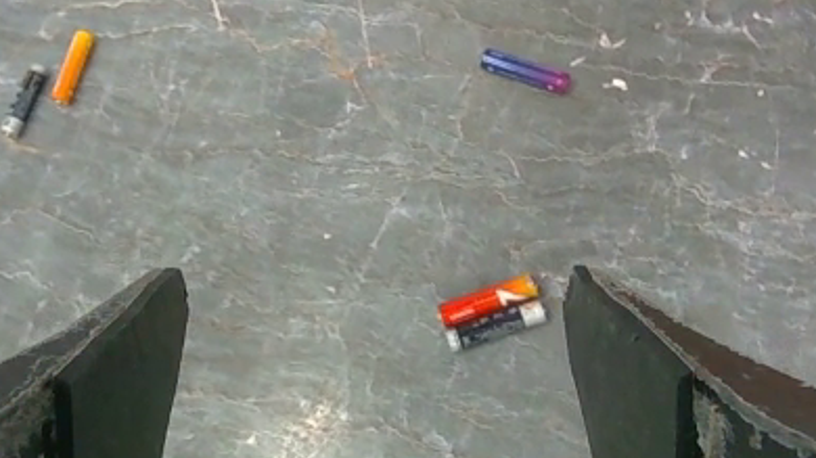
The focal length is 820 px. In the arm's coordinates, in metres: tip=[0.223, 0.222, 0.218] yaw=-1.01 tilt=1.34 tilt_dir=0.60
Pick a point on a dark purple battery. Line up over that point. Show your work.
Dark purple battery: pixel (526, 72)
Going straight down, the gripper lands at: (469, 454)
Offset right in the image ≈ 0.039 m
Offset up in the image ≈ 0.173 m
Image right, in the arm's axes = (cos(yaw), sin(yaw)) = (cos(-1.01), sin(-1.01)) = (0.532, -0.847)
Image up, in the arm's axes = (-sin(yaw), cos(yaw)) = (0.847, 0.532)
Move = offset right × image right + offset up × image up = 0.039 × (0.532, -0.847) + 0.173 × (0.847, 0.532) = (0.167, 0.059) m
New position = tip + move = (0.223, 0.222) + (0.167, 0.059) = (0.390, 0.281) m
Length of the move = √(0.167² + 0.059²) = 0.177 m
Lined up before the move (within 0.02 m)? 0.177 ≥ 0.02, so no
